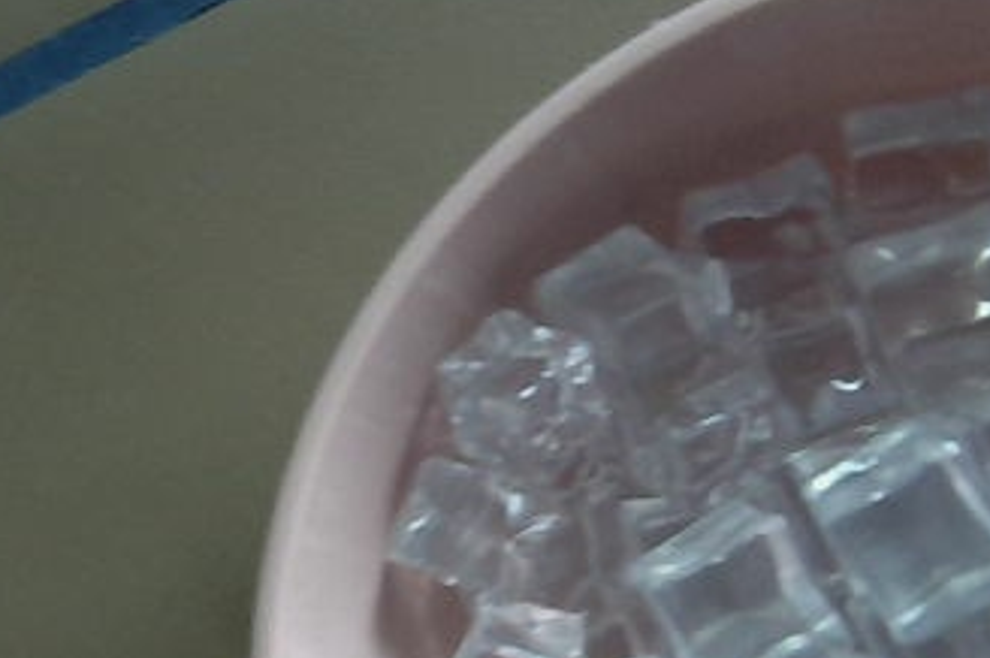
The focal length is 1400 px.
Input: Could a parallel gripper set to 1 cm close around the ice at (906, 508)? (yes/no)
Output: no
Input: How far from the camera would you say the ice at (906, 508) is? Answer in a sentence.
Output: The ice at (906, 508) lies at roughly 21.4 cm from the camera.
